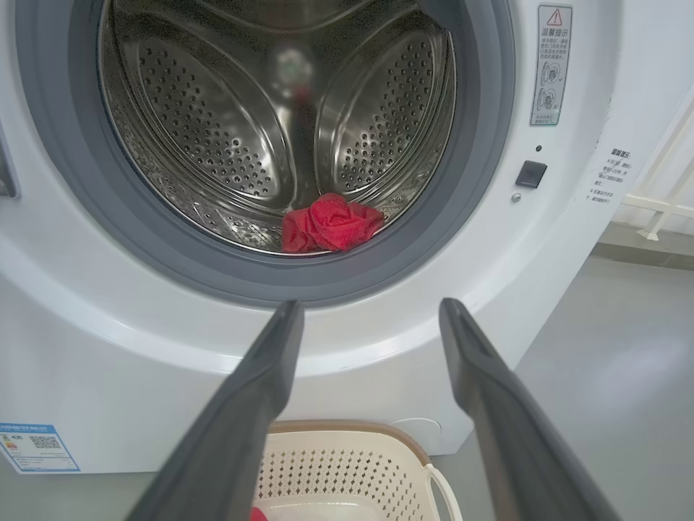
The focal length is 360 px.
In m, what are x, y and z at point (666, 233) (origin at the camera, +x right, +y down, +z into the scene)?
(1.338, -0.112, 1.361)

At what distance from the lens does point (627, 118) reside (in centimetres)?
24.3

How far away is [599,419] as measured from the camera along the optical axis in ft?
2.07

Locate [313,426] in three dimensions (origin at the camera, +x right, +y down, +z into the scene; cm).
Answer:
(-3.7, 18.7, 40.6)

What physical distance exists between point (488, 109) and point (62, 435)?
50.7cm

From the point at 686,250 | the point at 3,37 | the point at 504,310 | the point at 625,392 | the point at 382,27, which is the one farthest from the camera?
the point at 686,250

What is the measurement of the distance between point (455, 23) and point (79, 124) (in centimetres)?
25.6

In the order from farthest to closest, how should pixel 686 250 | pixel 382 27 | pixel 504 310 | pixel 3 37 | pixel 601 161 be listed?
pixel 686 250 > pixel 382 27 > pixel 504 310 > pixel 601 161 > pixel 3 37

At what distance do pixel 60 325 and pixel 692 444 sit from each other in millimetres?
989

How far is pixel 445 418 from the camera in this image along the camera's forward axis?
451mm

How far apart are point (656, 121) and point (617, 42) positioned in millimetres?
78

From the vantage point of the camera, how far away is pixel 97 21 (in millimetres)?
221

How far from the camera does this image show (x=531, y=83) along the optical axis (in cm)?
23.9

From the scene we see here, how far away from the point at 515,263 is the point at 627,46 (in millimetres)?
184

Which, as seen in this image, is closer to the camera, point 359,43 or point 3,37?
point 3,37

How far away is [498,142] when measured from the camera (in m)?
0.26

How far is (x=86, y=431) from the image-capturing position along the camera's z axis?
37.3 cm

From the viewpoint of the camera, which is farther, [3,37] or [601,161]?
[601,161]

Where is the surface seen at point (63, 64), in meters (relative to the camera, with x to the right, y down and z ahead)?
(-0.165, -0.114, 0.204)

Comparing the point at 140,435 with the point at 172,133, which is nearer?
the point at 140,435

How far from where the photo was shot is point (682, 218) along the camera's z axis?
4.457 feet

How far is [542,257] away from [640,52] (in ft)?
0.56

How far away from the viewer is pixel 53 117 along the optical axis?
0.713 feet
